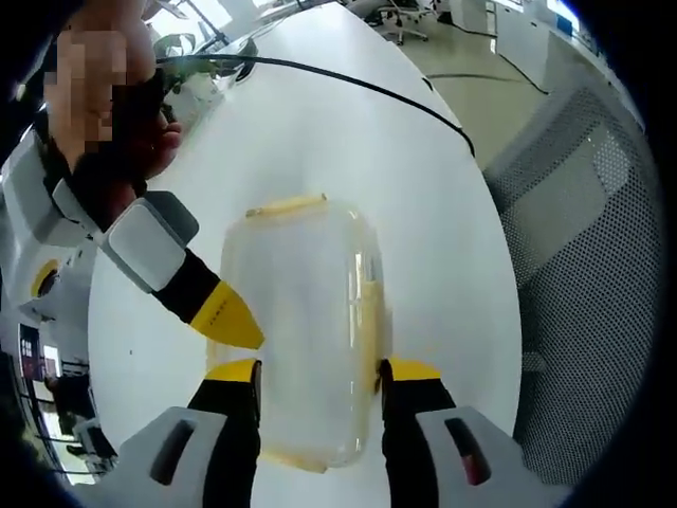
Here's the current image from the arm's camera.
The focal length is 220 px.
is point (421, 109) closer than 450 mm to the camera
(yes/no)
yes

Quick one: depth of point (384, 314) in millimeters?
177 mm

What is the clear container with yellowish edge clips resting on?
A white table

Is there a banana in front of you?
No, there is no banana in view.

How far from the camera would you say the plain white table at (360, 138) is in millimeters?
240 mm

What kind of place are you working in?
An office-like room

